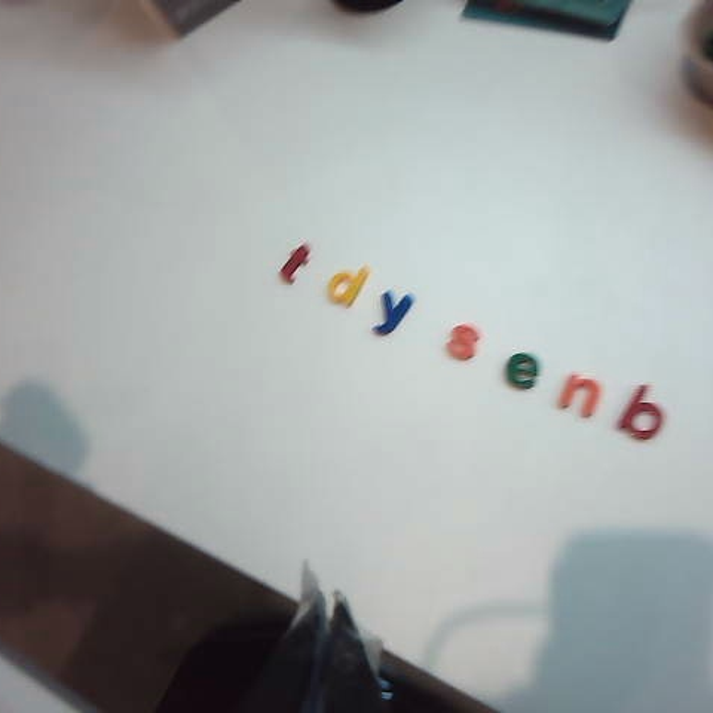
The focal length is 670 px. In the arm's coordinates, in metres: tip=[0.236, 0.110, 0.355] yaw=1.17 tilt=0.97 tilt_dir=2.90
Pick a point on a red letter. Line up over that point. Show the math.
Red letter: pixel (637, 407)
Where the gripper would land: (500, 640)
Error right in the image ≈ 0.090 m
Error up in the image ≈ 0.135 m
Image right, in the arm's axes = (cos(yaw), sin(yaw)) = (cos(1.17), sin(1.17)) = (0.390, 0.921)
Image up, in the arm's axes = (-sin(yaw), cos(yaw)) = (-0.921, 0.390)
Move = error right × image right + error up × image up = 0.090 × (0.390, 0.921) + 0.135 × (-0.921, 0.390) = (-0.089, 0.136) m
New position = tip + move = (0.236, 0.110) + (-0.089, 0.136) = (0.147, 0.246) m
Length of the move = √((-0.089)² + 0.136²) = 0.163 m
Already lined up (within 0.02 m)? 0.163 ≥ 0.02, so no
